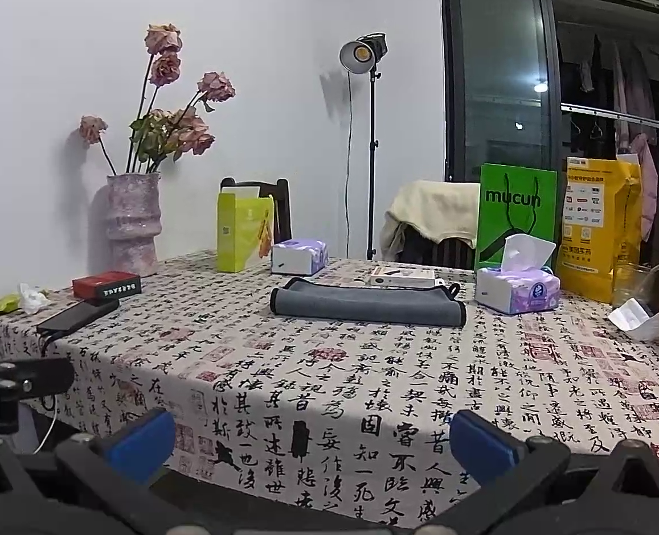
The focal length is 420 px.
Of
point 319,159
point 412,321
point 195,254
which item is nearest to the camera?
point 412,321

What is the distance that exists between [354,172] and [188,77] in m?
1.22

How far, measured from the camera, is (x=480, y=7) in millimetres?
2113

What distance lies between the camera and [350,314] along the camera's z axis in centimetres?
62.7

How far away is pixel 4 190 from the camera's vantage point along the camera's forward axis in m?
0.65

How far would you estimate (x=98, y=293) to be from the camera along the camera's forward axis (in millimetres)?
685

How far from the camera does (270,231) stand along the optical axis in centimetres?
112.3

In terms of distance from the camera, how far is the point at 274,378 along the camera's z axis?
429mm

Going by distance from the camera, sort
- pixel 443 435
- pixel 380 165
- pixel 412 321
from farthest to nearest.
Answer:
pixel 380 165
pixel 412 321
pixel 443 435

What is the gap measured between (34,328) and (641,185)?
4.005 feet

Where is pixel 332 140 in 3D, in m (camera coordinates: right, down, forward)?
(0.021, -0.693, 2.230)

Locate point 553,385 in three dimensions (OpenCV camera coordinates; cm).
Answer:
(24.8, 12.4, 40.6)

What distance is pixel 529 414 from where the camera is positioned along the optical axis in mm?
352

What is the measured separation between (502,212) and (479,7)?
6.565ft

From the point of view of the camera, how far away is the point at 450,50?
87.22 inches

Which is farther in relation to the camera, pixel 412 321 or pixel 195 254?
pixel 195 254

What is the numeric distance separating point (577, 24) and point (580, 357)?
3.65 meters

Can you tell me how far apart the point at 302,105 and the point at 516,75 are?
1.30 metres

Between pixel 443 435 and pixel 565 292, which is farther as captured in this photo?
pixel 565 292

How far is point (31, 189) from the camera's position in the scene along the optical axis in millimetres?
714

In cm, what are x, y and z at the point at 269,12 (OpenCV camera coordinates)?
(-23.8, -108.4, 153.6)

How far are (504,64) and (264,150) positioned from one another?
1586 millimetres

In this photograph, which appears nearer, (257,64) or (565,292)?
(565,292)
